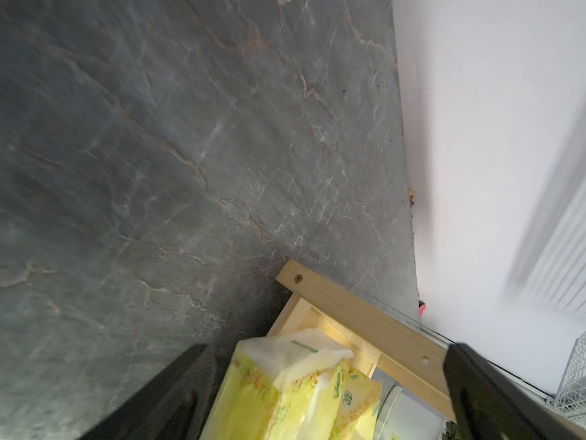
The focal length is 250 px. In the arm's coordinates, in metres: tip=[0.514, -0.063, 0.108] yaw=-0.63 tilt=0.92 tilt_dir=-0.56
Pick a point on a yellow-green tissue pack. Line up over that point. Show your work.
Yellow-green tissue pack: pixel (283, 385)
Going straight down, the gripper lands at: (204, 269)
Gap right in the image ≈ 0.002 m
Gap up in the image ≈ -0.043 m
Image right, in the arm's axes = (cos(yaw), sin(yaw)) = (cos(-0.63), sin(-0.63)) = (0.808, -0.589)
Image up, in the arm's axes = (-sin(yaw), cos(yaw)) = (0.589, 0.808)
Move = gap right · image right + gap up · image up = 0.002 · (0.808, -0.589) + (-0.043) · (0.589, 0.808) = (-0.024, -0.036) m
Target = tip + move = (0.514, -0.063) + (-0.024, -0.036) = (0.490, -0.099) m
Length of the move = √((-0.024)² + (-0.036)²) = 0.043 m
Lined up already (within 0.02 m)? 0.043 ≥ 0.02, so no
